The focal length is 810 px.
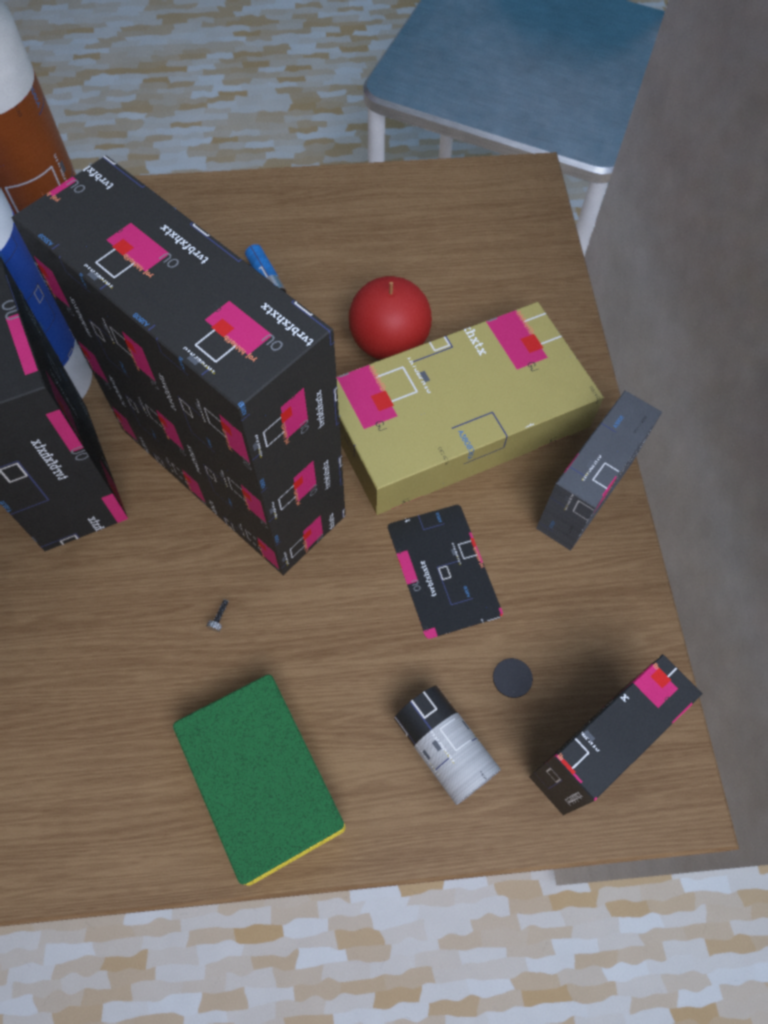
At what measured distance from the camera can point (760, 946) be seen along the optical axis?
1191mm

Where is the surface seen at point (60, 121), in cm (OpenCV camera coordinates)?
(-76.1, -91.9, 191.7)

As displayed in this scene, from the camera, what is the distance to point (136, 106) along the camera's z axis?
1.943m

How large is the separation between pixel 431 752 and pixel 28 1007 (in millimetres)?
1022

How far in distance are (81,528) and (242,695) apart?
16.6 cm

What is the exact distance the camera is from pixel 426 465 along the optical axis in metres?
0.537

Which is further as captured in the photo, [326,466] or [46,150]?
[46,150]

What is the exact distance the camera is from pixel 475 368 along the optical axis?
571 millimetres

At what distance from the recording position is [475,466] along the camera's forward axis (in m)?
0.567

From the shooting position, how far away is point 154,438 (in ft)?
1.745

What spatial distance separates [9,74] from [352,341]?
27.9cm

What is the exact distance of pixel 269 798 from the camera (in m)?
0.457

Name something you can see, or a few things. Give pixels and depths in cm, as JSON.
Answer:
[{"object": "coin", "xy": [512, 678], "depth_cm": 51.4}, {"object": "box", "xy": [461, 406], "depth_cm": 55.7}]

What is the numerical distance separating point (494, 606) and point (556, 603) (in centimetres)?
4.1

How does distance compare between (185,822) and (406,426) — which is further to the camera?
(406,426)

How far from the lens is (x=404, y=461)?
538 mm

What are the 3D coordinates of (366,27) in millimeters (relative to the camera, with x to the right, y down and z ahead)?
(-45, -1238, 2082)

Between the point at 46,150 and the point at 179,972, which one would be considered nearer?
the point at 46,150
